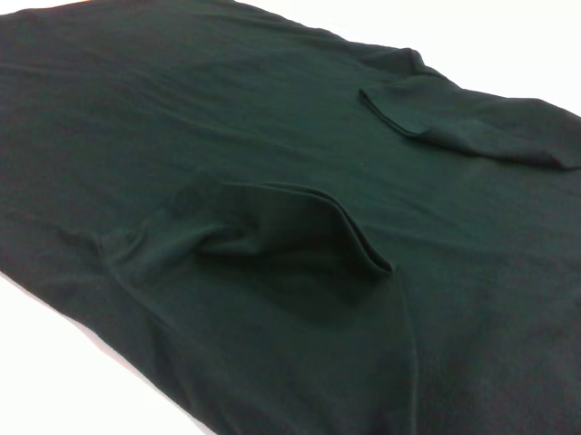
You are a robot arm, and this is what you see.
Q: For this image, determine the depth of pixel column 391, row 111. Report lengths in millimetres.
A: 508 millimetres
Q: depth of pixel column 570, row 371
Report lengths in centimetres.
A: 27.6 centimetres
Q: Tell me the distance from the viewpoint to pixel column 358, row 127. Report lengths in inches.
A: 19.0 inches
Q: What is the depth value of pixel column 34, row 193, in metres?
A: 0.370 metres
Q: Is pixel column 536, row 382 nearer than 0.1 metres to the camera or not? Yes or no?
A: No
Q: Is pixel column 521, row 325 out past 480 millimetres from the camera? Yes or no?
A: No
